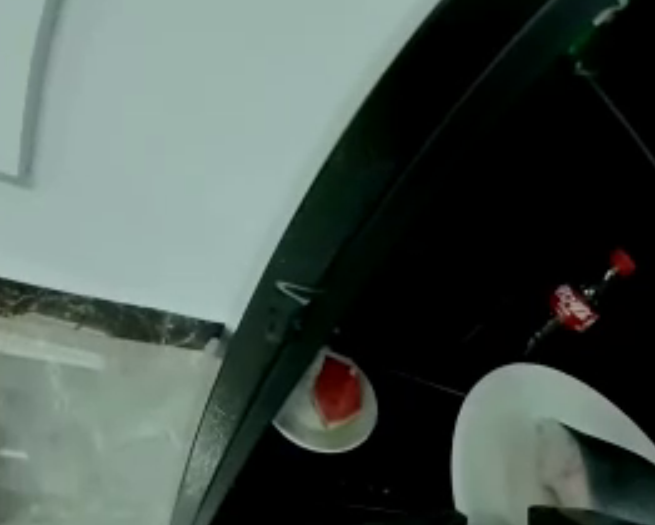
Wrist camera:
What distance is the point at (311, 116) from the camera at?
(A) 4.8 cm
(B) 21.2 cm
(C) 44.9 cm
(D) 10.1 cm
(C) 44.9 cm
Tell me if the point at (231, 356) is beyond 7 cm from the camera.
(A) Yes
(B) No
(A) Yes
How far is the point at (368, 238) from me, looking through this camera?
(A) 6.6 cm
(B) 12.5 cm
(B) 12.5 cm
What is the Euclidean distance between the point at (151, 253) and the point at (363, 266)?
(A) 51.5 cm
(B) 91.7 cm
(A) 51.5 cm
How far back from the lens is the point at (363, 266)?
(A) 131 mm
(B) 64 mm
(A) 131 mm
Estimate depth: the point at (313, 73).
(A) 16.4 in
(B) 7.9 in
(A) 16.4 in
